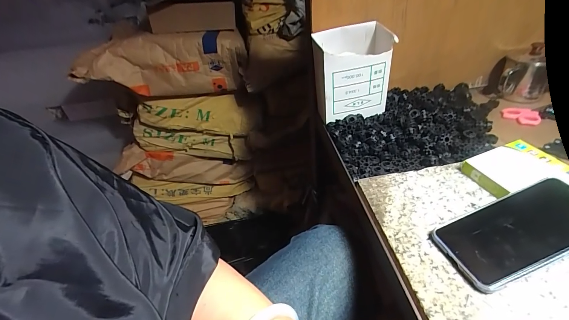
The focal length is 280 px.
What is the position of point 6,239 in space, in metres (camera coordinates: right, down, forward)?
(-0.129, 0.037, 0.130)

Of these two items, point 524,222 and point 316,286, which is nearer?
point 524,222

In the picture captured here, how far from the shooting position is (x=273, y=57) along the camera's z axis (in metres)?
0.916

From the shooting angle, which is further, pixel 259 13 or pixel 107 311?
pixel 259 13

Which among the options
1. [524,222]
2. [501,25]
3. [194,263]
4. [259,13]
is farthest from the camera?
[259,13]

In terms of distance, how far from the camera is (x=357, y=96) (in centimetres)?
49.4

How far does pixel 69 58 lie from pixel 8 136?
1.422 meters

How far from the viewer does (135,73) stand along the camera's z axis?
2.870ft

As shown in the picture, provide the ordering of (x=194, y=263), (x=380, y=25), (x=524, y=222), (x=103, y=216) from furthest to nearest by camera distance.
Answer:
(x=380, y=25) → (x=524, y=222) → (x=194, y=263) → (x=103, y=216)

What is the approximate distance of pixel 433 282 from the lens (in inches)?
10.81

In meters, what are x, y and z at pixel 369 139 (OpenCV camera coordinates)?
(0.141, -0.035, 0.464)

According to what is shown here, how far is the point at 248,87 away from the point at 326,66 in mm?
442

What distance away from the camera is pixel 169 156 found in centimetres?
112.7

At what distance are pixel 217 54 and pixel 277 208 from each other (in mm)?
661

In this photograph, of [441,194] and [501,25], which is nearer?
[441,194]

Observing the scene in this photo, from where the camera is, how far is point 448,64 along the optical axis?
59.8 centimetres

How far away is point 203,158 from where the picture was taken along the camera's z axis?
3.884 ft

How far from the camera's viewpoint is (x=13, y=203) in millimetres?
131

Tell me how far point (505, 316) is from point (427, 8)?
1.610 feet

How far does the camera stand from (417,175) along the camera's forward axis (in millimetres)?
396

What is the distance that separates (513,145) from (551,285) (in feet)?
0.641

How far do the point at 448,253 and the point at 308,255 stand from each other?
0.568ft

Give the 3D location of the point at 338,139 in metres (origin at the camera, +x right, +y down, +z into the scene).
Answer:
(0.095, -0.036, 0.487)
